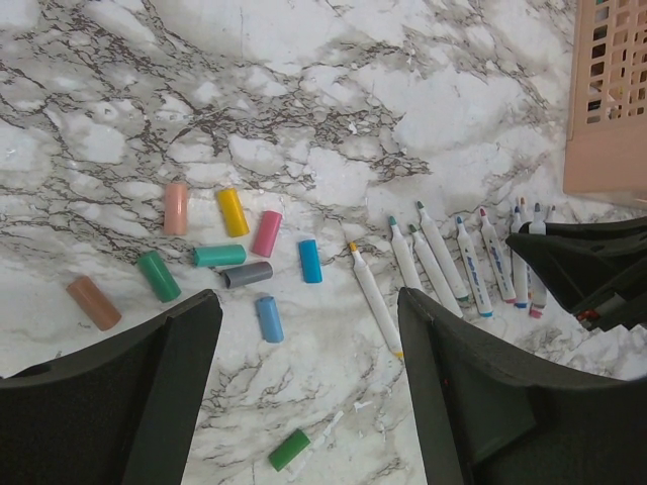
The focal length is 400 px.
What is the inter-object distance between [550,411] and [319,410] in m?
0.28

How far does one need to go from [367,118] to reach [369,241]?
0.10 metres

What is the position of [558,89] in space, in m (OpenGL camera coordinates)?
(0.271, 0.186, -0.459)

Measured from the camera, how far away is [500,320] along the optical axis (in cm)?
42.6

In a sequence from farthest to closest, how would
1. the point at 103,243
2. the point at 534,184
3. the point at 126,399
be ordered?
the point at 534,184 > the point at 103,243 > the point at 126,399

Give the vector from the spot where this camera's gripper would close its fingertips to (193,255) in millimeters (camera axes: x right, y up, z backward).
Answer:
(-76, 14, -97)

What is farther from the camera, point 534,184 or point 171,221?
point 534,184

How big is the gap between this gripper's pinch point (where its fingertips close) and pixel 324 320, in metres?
0.16

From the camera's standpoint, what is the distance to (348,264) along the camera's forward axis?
311 mm

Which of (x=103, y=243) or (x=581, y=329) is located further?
(x=581, y=329)

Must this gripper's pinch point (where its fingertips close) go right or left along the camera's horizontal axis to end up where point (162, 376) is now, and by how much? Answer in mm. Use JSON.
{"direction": "left", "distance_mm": 33}

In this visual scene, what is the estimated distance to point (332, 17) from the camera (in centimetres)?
28.9

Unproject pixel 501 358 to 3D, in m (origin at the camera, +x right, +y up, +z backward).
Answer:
(0.036, -0.023, -0.081)

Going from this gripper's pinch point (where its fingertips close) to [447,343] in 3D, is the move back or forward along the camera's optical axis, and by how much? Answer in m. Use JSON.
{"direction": "back", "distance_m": 0.056}

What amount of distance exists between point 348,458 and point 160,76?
1.019 feet

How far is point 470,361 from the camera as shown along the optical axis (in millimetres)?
80

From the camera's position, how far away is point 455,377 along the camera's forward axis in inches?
3.43

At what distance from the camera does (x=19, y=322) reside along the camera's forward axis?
7.89 inches

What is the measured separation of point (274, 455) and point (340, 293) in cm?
12.6

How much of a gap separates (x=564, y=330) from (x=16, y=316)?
0.56 m

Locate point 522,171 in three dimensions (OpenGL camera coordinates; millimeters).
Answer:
(213, 84, -430)

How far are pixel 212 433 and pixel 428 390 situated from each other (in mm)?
200

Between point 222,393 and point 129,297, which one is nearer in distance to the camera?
point 129,297

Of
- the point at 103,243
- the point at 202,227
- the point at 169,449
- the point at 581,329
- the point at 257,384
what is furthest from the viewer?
the point at 581,329

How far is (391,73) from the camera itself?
1.056ft

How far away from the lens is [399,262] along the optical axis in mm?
335

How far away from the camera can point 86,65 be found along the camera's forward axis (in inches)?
8.22
